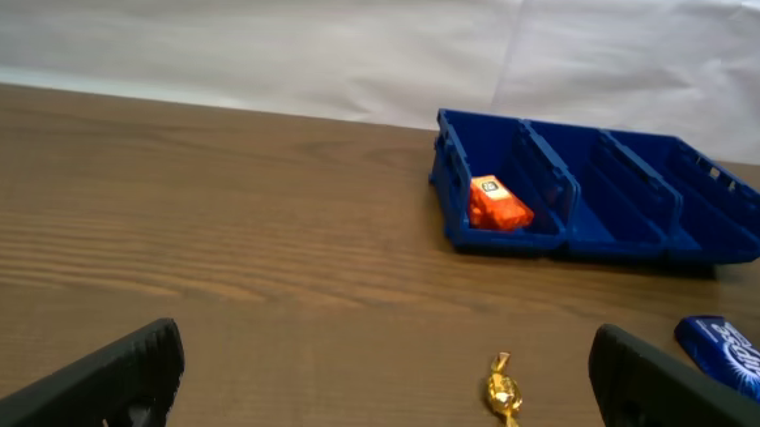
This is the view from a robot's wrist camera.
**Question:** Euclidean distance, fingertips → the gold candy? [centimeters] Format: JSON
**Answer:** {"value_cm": 20.9}

